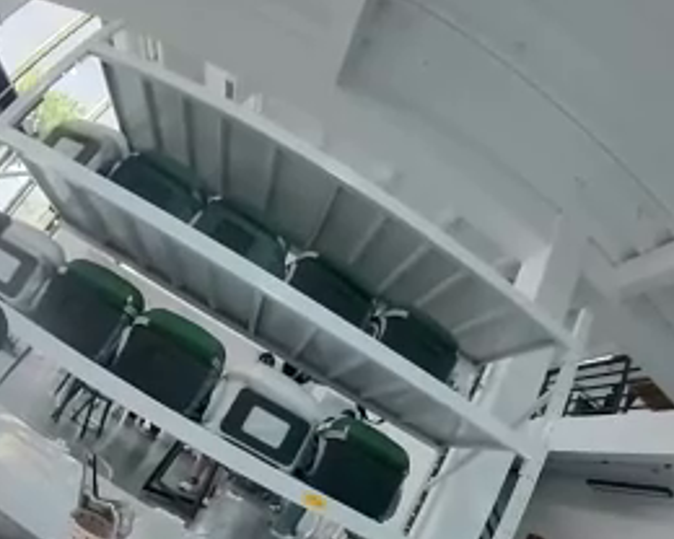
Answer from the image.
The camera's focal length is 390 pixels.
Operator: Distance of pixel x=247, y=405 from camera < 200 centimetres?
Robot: yes
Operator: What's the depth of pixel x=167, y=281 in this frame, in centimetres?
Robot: 160.5 centimetres
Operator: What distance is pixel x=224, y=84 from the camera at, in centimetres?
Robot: 598.3 centimetres
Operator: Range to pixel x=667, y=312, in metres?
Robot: 2.237 metres
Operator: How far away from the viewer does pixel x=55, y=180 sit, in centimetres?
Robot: 128.8 centimetres
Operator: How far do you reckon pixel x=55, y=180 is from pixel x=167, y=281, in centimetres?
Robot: 57.5 centimetres
